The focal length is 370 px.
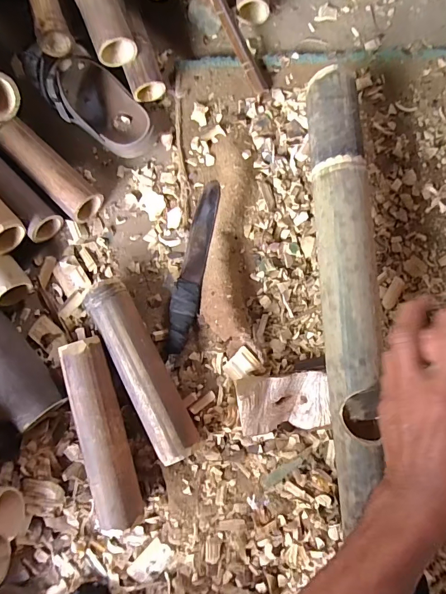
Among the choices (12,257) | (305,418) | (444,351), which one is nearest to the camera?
(444,351)

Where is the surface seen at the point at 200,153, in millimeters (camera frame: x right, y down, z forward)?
(-34, -216, 565)

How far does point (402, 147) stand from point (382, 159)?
3.5cm

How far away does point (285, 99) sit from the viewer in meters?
0.57

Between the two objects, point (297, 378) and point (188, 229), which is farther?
point (188, 229)

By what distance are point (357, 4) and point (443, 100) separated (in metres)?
0.21

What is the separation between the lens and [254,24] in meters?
0.59

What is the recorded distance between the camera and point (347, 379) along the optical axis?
0.42 metres

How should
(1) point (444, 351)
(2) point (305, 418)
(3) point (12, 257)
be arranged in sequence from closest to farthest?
(1) point (444, 351) < (2) point (305, 418) < (3) point (12, 257)

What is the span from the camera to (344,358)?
0.42 meters

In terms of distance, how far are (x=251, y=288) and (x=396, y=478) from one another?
300 millimetres

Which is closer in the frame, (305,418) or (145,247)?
(305,418)

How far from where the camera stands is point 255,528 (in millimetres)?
495

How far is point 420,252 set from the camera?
53.7 centimetres

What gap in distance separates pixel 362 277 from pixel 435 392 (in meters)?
0.17

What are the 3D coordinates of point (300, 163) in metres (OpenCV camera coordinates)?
(0.116, -0.200, 0.559)

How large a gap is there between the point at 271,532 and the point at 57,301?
1.432 ft

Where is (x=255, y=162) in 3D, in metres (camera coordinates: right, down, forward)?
(0.048, -0.201, 0.559)

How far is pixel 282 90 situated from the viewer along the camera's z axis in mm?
575

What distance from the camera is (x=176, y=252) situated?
553 millimetres

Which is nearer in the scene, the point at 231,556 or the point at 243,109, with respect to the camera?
the point at 231,556

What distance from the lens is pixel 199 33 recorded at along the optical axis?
1.956ft

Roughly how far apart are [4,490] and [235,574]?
0.32 meters
